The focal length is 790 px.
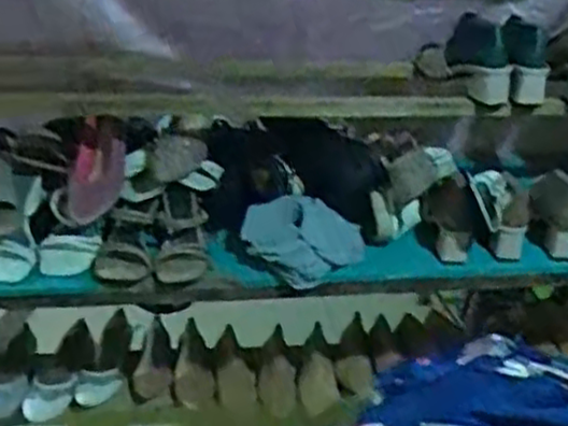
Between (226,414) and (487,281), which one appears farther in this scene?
(226,414)

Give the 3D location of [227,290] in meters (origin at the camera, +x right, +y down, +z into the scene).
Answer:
(-0.092, 0.128, 1.285)

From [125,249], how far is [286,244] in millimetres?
259

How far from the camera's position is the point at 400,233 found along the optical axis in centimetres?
137.4

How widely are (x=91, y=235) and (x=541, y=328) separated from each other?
3.803ft

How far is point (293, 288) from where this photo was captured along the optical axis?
128.4cm

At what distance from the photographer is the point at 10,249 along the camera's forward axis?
1175 millimetres

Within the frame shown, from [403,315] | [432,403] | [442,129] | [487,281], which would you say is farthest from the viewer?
[403,315]

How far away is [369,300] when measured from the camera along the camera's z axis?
5.645 ft

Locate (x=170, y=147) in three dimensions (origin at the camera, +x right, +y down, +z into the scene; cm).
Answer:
(-19.0, -10.9, 132.4)

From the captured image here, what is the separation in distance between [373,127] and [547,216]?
0.355 m

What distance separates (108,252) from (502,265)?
0.656 meters

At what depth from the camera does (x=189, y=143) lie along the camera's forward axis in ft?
4.256

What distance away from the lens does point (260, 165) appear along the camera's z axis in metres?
1.287

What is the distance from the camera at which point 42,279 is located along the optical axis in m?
1.182

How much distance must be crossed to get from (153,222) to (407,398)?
20.71 inches

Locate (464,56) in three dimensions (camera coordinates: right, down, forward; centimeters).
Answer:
(29.7, -25.7, 129.4)

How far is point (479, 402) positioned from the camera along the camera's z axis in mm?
897

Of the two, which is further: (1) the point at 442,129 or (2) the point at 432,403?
(1) the point at 442,129

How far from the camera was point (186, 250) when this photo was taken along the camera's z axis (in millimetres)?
1273

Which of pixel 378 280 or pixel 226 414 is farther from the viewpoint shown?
pixel 226 414

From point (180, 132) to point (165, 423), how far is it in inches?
30.26

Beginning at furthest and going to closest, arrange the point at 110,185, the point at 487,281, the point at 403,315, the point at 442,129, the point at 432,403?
the point at 403,315 → the point at 442,129 → the point at 487,281 → the point at 110,185 → the point at 432,403
